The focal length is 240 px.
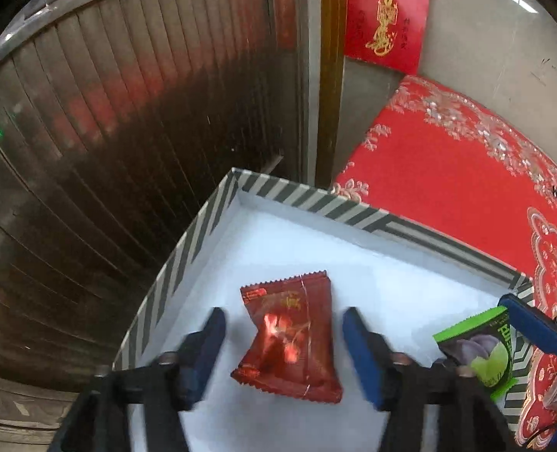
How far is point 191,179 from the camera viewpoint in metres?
0.311

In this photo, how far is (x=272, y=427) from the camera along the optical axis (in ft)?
0.295

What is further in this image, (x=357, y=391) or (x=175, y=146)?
(x=175, y=146)

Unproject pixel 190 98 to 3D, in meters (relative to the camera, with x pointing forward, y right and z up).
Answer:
(0.247, -0.107, 0.160)

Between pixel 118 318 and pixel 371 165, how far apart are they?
0.357m

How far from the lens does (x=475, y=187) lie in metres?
0.181

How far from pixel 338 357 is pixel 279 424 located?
5.0 cm

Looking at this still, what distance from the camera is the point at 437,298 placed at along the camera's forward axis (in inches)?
4.82

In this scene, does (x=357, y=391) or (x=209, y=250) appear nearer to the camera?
(x=357, y=391)

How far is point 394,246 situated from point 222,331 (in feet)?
0.357

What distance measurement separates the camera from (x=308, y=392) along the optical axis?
0.265ft

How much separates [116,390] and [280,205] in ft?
0.435

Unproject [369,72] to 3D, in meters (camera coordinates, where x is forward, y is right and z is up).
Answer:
(0.450, 0.213, 0.375)

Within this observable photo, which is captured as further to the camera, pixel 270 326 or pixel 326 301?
pixel 326 301

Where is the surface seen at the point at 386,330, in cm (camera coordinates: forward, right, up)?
(11.5, 6.2, -5.8)

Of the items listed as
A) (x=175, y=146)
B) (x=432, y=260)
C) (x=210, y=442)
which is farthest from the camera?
(x=175, y=146)

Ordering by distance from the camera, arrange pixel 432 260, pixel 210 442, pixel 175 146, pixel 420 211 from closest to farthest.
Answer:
pixel 210 442
pixel 432 260
pixel 420 211
pixel 175 146

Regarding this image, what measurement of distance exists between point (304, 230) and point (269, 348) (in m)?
0.082

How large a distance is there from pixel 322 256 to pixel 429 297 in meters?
0.077

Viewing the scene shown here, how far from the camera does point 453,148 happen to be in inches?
8.50

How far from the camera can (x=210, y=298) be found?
0.133 m

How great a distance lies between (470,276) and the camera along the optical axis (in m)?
0.114

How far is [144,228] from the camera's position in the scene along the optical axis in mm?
264
